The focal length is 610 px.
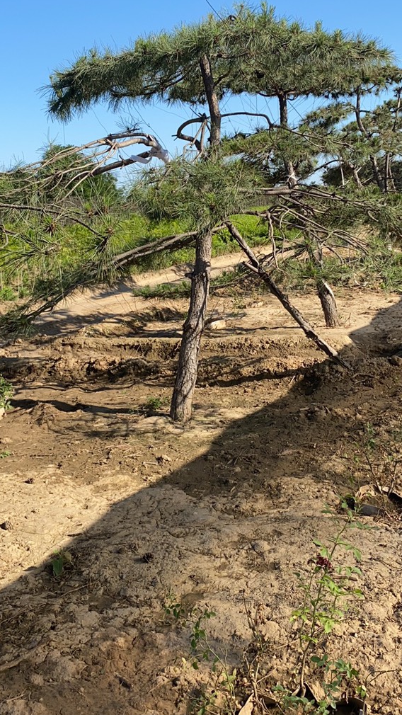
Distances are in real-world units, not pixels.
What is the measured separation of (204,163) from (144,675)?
314 cm

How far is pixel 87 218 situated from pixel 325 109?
735 centimetres

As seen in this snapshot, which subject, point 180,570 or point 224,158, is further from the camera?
point 224,158

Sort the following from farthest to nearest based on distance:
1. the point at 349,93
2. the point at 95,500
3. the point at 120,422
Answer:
the point at 349,93
the point at 120,422
the point at 95,500

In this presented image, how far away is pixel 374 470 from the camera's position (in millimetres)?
4119

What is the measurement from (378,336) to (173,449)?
11.2ft

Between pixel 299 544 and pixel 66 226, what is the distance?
2.57 metres

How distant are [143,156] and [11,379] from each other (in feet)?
12.0

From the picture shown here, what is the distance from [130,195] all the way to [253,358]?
3.29 meters

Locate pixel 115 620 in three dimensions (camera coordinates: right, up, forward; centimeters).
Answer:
(-38, -116, 284)

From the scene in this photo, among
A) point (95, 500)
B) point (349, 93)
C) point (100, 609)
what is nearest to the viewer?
point (100, 609)

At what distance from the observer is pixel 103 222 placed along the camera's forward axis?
4.23 m

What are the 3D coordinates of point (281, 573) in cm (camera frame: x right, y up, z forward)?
(38, -100, 299)

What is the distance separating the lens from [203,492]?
13.8 ft

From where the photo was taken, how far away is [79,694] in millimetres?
2396

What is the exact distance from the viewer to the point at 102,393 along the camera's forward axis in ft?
22.3

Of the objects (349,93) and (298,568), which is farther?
(349,93)

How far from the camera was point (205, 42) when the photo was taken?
4245mm

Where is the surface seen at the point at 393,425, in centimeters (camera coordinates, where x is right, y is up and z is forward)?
(150, -52, 486)

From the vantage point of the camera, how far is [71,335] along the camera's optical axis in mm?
8291

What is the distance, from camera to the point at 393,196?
5.27 m

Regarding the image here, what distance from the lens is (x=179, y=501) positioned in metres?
4.06

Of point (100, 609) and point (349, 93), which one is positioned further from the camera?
point (349, 93)
